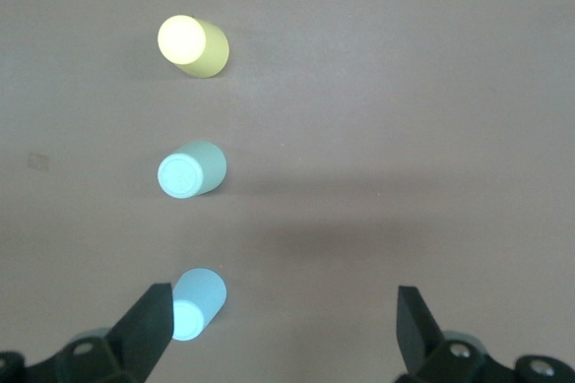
(1) Would the pale mint plastic cup @ (192, 171) appear on the left or right if this photo were shown unmirrored?
Solution: Left.
(2) In pixel coordinates with the origin at the top-left and y increasing downward, which has the larger y value: the pale mint plastic cup @ (192, 171) or the yellow cup @ (192, 43)?
Solution: The pale mint plastic cup.
